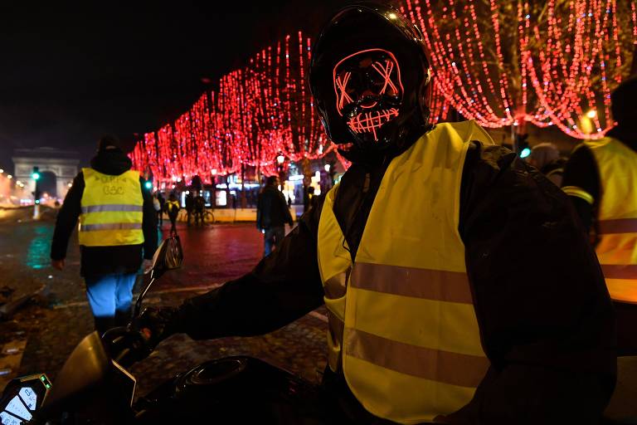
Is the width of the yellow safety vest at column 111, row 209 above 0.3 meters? Yep.
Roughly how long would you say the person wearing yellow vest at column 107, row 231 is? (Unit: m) 1.64 meters.
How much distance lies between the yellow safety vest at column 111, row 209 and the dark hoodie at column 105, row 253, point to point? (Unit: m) 0.38 meters.
